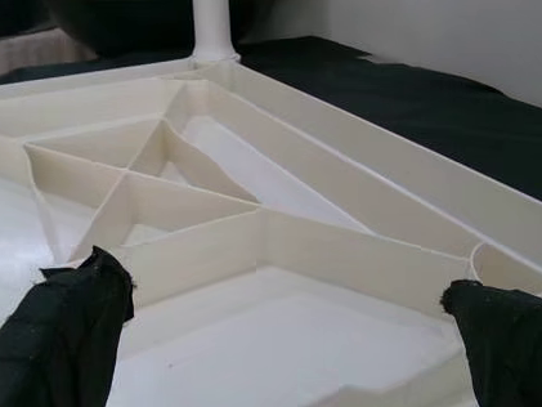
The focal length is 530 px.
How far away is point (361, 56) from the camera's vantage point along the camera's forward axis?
62.5cm

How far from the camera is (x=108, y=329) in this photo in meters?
0.088

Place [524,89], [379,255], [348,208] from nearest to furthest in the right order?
[379,255] → [348,208] → [524,89]

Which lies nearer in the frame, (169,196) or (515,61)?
(169,196)

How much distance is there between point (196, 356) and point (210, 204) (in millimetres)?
83

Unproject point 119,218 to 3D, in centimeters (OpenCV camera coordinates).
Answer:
(-7.6, 0.8, 25.6)

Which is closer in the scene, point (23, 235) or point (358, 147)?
point (23, 235)

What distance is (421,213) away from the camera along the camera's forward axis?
248 millimetres

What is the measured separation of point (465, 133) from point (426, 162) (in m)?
0.143

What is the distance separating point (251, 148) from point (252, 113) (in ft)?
0.098

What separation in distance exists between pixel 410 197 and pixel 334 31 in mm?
476

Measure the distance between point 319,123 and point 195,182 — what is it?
107mm

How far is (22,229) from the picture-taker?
0.262 meters

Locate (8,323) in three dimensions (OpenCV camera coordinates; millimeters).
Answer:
(-36, 17, 70)

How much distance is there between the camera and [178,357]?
0.632 ft

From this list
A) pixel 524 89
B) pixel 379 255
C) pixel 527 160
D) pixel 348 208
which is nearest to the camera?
pixel 379 255

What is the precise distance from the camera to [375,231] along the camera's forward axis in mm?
273

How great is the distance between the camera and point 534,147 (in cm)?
38.8

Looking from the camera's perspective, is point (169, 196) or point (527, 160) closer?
point (169, 196)

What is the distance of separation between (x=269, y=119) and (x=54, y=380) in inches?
12.22

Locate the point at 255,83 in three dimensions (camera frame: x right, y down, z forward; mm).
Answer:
(-14, -101, 443)

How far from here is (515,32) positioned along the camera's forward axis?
476 mm

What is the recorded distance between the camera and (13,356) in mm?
63
